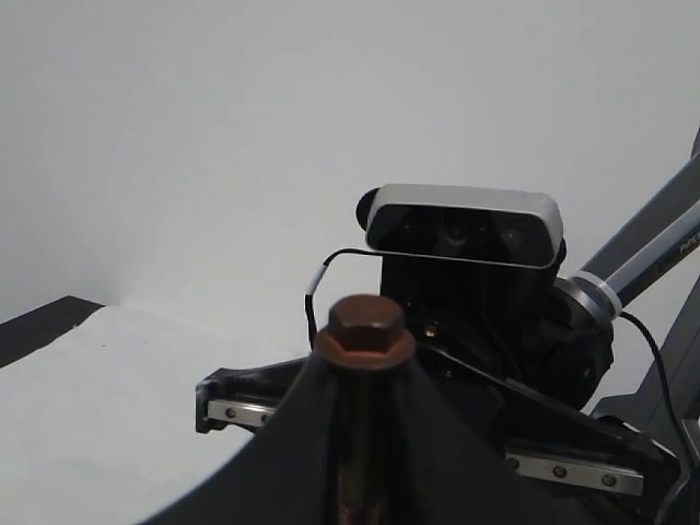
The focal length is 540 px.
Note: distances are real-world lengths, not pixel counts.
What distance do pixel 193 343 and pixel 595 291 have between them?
59.3 centimetres

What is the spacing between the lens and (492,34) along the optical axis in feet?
1.936

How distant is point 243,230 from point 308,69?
9.03 inches

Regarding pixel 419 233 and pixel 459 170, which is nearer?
pixel 419 233

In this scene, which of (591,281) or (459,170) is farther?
(459,170)

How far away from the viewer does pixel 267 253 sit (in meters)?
0.735

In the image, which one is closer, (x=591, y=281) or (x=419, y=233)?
(x=419, y=233)

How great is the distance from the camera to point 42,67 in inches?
28.30

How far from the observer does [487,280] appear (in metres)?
0.223

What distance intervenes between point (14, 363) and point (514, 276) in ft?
2.020

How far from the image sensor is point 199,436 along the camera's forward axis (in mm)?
573

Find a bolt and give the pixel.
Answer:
(363, 331)

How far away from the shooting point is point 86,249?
2.611 feet

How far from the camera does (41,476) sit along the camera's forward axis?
0.467m

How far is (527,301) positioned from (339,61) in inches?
18.68

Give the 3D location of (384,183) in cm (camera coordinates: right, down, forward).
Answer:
(4.2, -6.9, 66.8)

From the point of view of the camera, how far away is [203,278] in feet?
2.521

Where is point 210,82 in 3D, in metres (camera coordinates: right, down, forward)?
(-0.175, -0.196, 0.677)
